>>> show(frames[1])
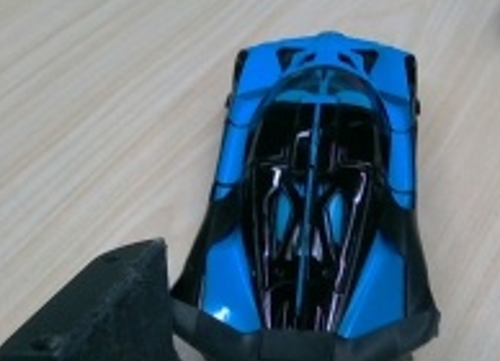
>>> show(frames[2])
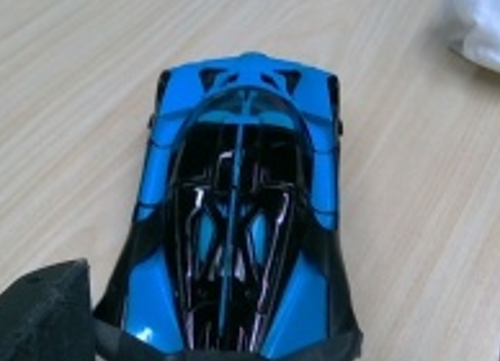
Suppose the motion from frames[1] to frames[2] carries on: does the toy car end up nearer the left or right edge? Left.
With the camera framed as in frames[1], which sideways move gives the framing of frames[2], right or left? Right.
